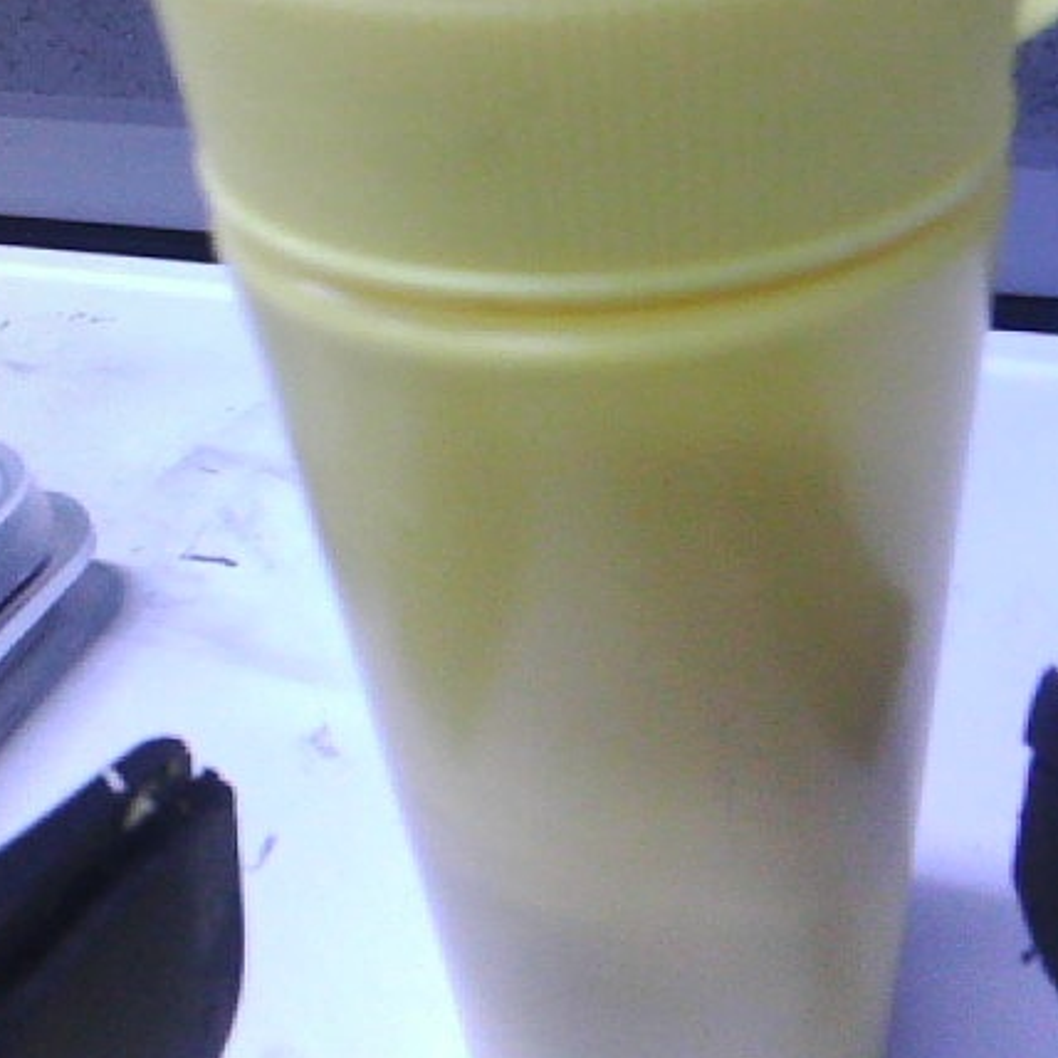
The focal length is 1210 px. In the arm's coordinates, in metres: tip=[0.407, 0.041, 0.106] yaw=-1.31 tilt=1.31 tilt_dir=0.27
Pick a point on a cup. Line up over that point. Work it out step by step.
Cup: at (609, 213)
Spot straight below the gripper: (624, 814)
Offset right in the picture ≈ 0.002 m
Offset up in the picture ≈ -0.003 m
Picture right, in the arm's axes = (cos(yaw), sin(yaw)) = (cos(-1.31), sin(-1.31)) = (0.258, -0.966)
Picture up, in the arm's axes = (-sin(yaw), cos(yaw)) = (0.966, 0.258)
Move = offset right · picture right + offset up · picture up = 0.002 · (0.258, -0.966) + (-0.003) · (0.966, 0.258) = (-0.002, -0.003) m
Target = tip + move = (0.407, 0.041) + (-0.002, -0.003) = (0.405, 0.038) m
Length of the move = √((-0.002)² + (-0.003)²) = 0.004 m
Lined up already (within 0.02 m)? 0.004 < 0.02, so yes
